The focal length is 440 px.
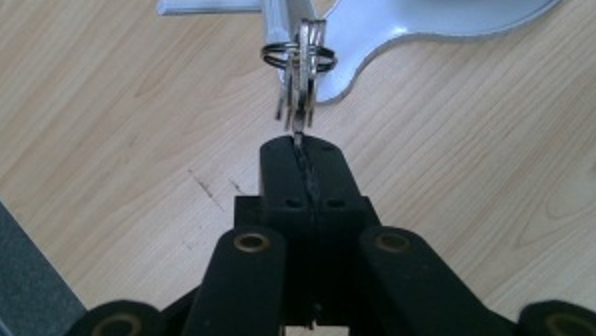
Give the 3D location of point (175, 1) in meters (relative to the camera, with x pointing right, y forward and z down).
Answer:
(-0.053, 0.179, -0.072)

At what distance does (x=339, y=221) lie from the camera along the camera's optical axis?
0.08 metres

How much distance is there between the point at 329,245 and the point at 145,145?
303 mm

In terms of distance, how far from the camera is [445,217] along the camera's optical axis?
1.052ft

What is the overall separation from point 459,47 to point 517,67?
4.1cm

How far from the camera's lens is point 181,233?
0.35 m

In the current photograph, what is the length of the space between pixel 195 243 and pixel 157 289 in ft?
0.17

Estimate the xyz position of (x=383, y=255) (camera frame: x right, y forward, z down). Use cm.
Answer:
(1.3, 7.3, 1.4)

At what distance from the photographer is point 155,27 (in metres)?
0.35

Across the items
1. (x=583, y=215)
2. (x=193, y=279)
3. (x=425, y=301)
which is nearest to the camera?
(x=425, y=301)

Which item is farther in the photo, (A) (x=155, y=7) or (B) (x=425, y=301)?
(A) (x=155, y=7)

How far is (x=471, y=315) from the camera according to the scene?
59 mm

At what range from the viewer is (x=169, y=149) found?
13.74 inches

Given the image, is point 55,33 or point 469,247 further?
point 55,33

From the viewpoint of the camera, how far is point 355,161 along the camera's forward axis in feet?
1.08

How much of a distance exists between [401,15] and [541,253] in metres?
0.19

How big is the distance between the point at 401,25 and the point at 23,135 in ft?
1.10

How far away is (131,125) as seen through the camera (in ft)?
1.16

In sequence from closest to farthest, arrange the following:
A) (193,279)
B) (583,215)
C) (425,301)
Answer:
(425,301), (583,215), (193,279)

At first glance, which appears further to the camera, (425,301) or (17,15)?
(17,15)

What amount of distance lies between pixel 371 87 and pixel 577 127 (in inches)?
5.43

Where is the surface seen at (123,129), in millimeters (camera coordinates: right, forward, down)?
(-149, 355, -33)

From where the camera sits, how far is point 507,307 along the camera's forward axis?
1.033ft
